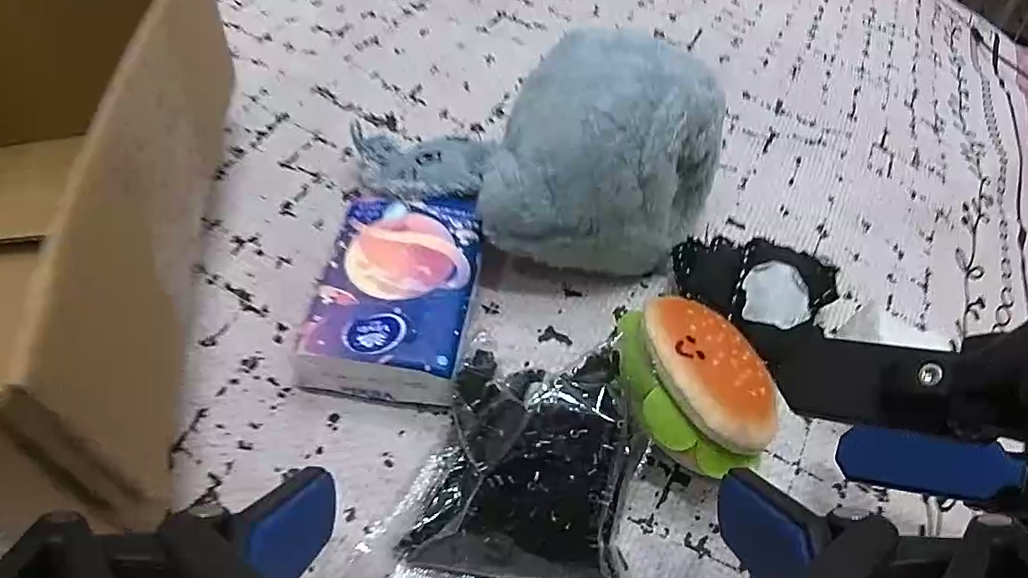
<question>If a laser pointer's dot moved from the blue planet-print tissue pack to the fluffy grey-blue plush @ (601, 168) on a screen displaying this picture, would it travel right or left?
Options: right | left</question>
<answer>right</answer>
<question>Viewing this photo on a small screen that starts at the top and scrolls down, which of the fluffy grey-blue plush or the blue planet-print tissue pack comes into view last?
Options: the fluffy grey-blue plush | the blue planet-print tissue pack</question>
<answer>the blue planet-print tissue pack</answer>
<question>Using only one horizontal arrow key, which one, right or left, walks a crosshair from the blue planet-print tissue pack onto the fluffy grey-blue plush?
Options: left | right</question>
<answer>right</answer>
